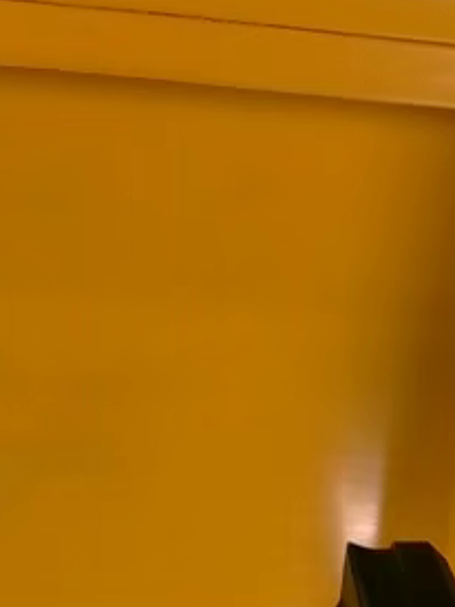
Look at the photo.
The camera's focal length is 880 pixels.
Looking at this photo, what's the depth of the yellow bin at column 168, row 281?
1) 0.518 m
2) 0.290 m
2
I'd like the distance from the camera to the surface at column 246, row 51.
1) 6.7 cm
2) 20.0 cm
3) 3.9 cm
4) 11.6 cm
2
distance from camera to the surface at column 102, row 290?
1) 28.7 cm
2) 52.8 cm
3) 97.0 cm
1
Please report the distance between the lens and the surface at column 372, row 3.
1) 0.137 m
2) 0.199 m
2
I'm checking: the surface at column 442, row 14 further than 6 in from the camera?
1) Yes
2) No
1
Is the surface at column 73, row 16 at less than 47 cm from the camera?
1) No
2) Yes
2
